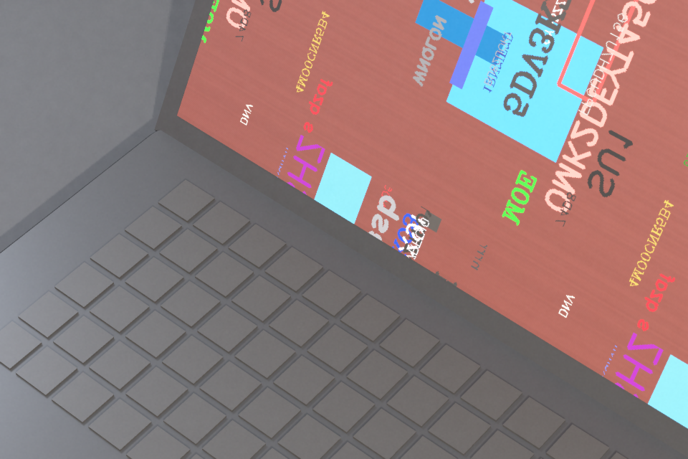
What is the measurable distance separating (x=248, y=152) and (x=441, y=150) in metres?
0.090

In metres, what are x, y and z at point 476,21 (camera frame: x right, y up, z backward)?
(0.048, 0.076, -0.657)

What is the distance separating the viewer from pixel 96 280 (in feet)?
2.272

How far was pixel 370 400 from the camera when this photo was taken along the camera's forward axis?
25.74 inches

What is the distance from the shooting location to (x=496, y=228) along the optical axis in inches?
26.17

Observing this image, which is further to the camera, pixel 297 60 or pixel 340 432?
pixel 297 60

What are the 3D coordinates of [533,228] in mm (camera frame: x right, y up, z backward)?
(69, 0, -656)

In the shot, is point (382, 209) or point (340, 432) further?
point (382, 209)

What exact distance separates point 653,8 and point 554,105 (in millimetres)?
51

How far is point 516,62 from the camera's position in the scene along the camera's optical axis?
650mm

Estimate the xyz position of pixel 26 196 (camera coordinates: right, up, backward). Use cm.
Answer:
(-13.0, 1.3, -74.0)

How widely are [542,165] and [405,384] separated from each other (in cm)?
9.4

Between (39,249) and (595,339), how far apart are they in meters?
0.219

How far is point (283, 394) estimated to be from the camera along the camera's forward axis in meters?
0.656

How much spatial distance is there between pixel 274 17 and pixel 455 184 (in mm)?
102

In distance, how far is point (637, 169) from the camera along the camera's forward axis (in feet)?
2.066

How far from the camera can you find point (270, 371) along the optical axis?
662mm

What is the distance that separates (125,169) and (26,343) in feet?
0.313

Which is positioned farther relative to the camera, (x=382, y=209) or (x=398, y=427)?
(x=382, y=209)

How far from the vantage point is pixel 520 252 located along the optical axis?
2.167 ft

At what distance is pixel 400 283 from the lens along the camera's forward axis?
69.1cm
